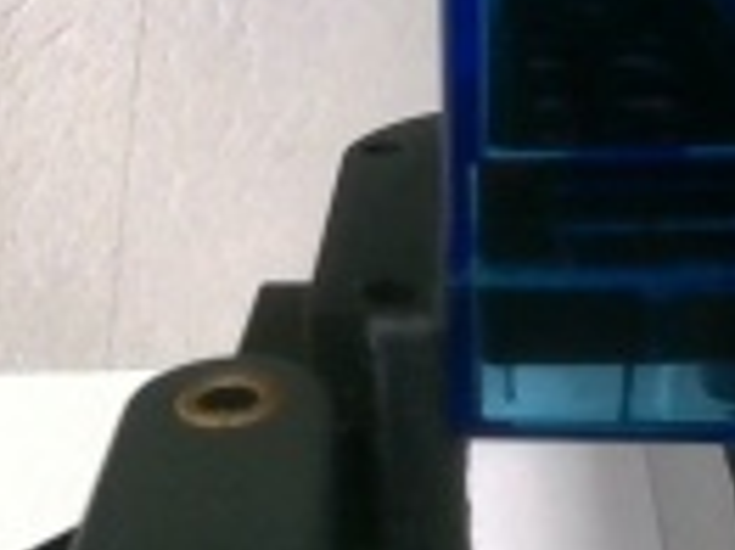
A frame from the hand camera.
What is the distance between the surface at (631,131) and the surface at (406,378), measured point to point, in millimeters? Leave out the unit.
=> 23
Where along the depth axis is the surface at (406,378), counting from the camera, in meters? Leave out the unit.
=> 0.08
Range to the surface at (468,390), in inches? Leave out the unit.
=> 3
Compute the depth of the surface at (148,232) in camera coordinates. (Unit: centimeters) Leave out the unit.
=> 23
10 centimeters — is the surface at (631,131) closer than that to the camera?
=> yes
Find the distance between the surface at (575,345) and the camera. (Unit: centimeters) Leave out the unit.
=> 8
